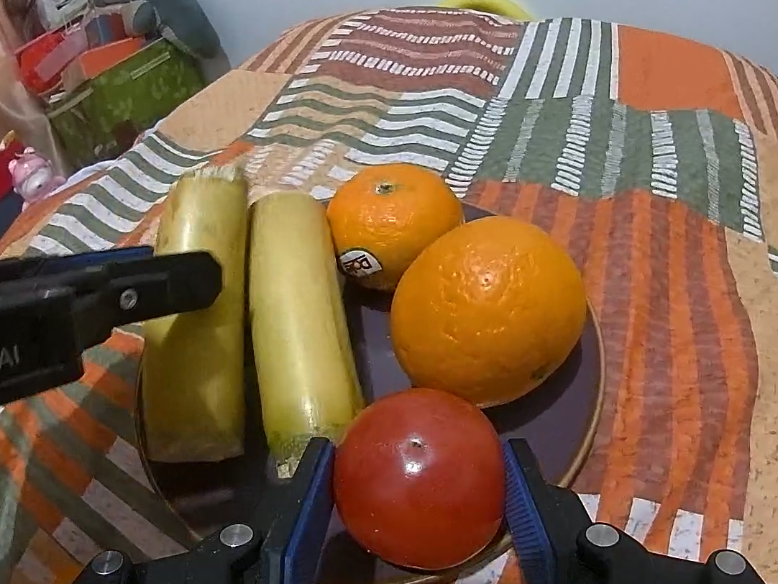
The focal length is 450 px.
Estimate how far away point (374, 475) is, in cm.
9.9
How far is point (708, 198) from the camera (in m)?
0.220
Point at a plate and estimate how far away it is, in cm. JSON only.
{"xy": [557, 417], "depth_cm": 15.0}
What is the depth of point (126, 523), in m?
0.148
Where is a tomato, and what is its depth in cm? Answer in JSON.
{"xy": [418, 478], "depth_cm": 9.6}
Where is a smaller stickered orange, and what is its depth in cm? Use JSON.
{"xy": [385, 212], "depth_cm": 17.4}
